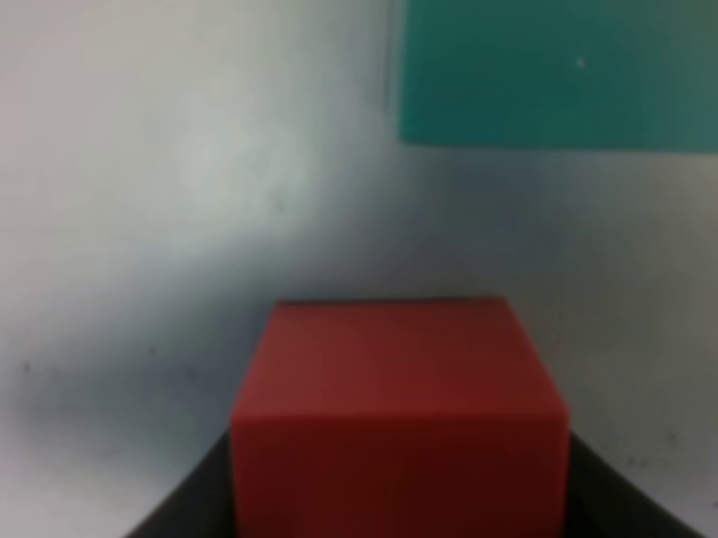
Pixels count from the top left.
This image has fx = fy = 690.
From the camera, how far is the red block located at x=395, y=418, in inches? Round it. I'd say 4 in.
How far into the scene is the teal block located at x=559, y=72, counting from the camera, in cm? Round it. About 11 cm.
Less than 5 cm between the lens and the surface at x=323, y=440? No.
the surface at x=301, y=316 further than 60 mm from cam Yes.
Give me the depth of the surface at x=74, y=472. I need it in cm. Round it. 14 cm from the camera.
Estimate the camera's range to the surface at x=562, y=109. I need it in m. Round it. Maybe 0.11 m.
